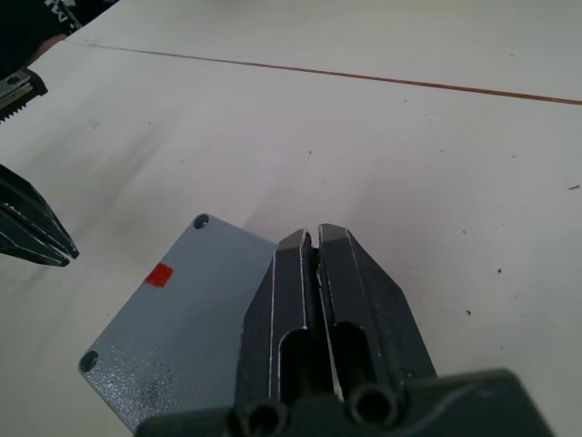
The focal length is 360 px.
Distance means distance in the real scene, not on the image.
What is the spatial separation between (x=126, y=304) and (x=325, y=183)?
4.98 inches

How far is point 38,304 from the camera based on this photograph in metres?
0.202

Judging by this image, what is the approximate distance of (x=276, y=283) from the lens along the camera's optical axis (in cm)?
7.6

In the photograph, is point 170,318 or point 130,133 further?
point 130,133

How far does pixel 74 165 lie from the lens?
0.922 feet

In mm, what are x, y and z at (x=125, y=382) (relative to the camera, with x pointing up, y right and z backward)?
(-51, -51, -108)

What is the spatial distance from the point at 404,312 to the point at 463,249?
0.117 metres

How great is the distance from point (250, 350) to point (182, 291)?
67 mm

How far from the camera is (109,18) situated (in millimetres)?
509

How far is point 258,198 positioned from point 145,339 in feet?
0.376

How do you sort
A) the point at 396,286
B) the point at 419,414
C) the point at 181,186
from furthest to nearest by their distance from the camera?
the point at 181,186 > the point at 396,286 > the point at 419,414

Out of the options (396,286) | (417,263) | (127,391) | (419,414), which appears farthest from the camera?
(417,263)

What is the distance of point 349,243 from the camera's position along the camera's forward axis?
0.081 m

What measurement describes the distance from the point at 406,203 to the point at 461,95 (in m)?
0.102

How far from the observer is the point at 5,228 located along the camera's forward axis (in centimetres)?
13.9

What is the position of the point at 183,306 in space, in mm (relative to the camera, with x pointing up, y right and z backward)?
(-30, -37, -120)

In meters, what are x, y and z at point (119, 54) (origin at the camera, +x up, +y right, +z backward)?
(0.188, -0.199, -0.404)

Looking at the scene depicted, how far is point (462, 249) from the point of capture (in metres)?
0.167

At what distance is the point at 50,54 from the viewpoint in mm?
455

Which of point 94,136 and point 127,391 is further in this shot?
point 94,136

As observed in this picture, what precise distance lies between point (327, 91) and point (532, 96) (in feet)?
0.445

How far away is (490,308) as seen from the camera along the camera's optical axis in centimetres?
14.8

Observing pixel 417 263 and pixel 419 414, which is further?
pixel 417 263
